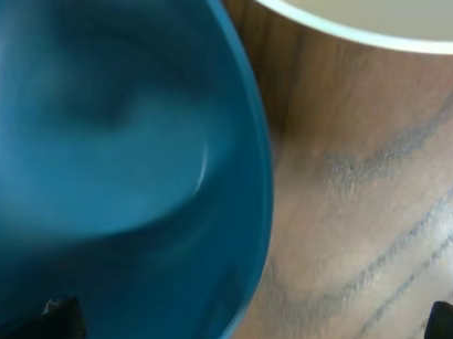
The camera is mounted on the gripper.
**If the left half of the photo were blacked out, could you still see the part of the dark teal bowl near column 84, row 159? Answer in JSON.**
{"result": "no"}

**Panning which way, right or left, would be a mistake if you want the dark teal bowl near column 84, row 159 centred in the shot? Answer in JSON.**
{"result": "right"}

